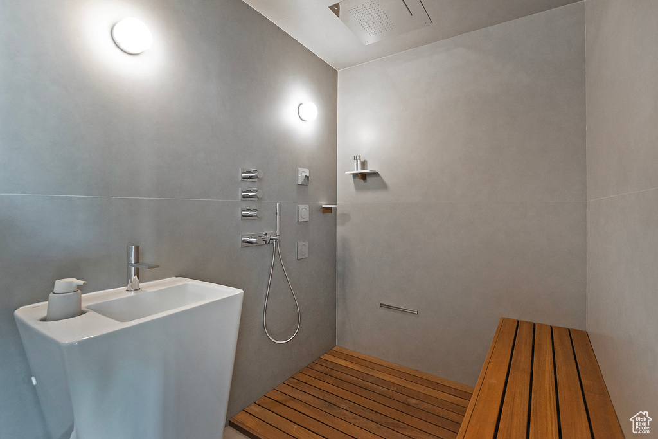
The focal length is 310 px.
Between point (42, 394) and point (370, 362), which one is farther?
point (370, 362)

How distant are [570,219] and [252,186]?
1771 mm

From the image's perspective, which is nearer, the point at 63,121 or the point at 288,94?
the point at 63,121

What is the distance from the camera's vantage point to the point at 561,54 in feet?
5.60

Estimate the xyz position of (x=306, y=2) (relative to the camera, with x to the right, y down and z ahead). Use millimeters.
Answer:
(-121, -1185, 1696)

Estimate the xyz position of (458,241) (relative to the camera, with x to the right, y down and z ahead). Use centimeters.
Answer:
(84, 14, 202)

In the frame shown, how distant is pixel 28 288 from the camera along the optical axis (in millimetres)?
992

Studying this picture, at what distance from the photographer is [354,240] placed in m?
2.44

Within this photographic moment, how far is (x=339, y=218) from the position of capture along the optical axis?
251 centimetres

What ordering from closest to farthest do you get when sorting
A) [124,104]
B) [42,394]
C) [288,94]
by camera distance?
1. [42,394]
2. [124,104]
3. [288,94]

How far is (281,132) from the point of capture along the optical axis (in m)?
1.96

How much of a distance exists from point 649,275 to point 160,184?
165cm

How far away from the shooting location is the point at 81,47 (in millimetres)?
1092

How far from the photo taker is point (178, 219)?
142cm

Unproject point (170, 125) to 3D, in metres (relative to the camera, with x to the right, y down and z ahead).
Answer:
(-0.71, -0.42, 1.38)

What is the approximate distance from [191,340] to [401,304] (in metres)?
1.56

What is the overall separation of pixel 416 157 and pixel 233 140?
122cm

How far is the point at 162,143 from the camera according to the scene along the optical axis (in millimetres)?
1350

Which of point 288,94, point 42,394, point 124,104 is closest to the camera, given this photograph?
point 42,394

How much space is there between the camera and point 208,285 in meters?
1.30

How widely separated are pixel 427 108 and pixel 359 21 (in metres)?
0.70

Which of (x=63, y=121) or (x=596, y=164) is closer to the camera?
(x=63, y=121)

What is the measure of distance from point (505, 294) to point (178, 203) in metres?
1.89
